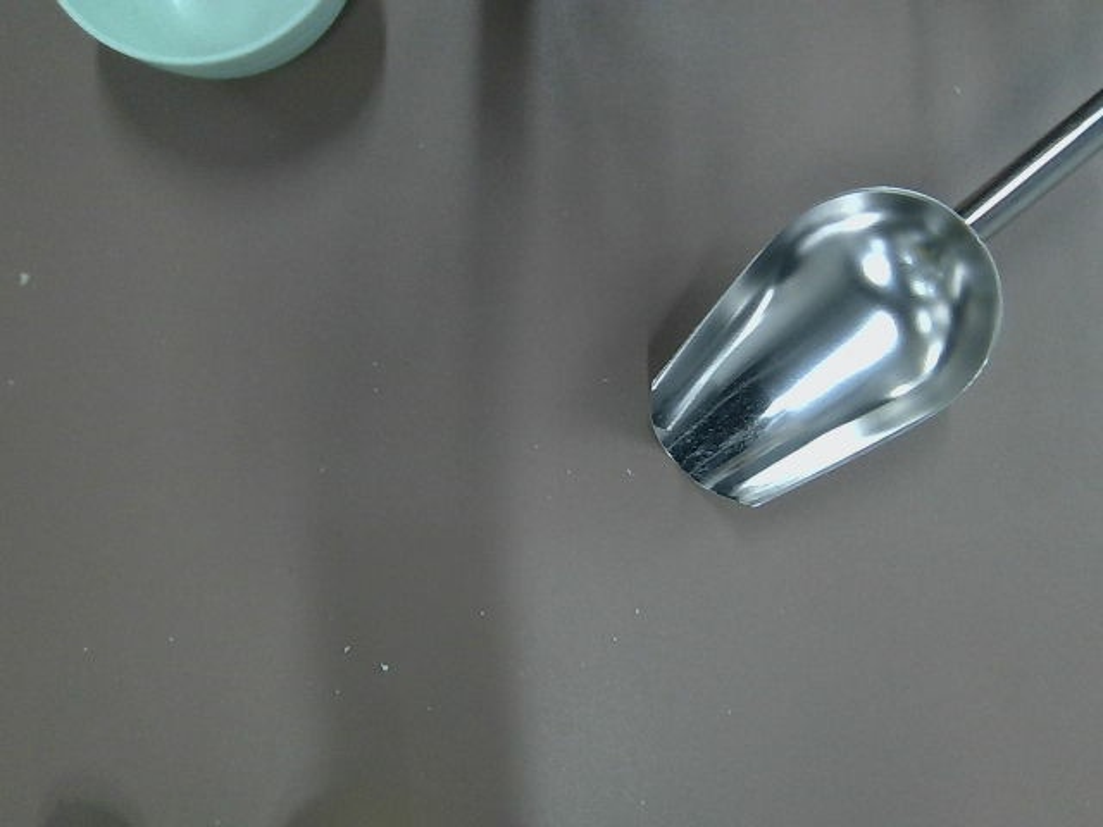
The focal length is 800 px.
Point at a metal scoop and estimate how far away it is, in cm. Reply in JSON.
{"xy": [828, 345], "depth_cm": 33.0}
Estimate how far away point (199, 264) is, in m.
0.37
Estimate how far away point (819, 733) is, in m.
0.35
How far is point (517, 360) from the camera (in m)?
0.36
